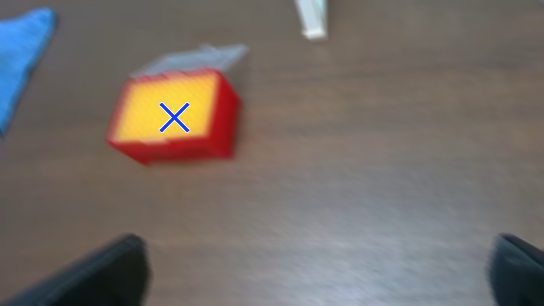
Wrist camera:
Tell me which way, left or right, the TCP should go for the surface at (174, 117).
Left
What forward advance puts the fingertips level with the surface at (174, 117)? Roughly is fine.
Around 279 mm
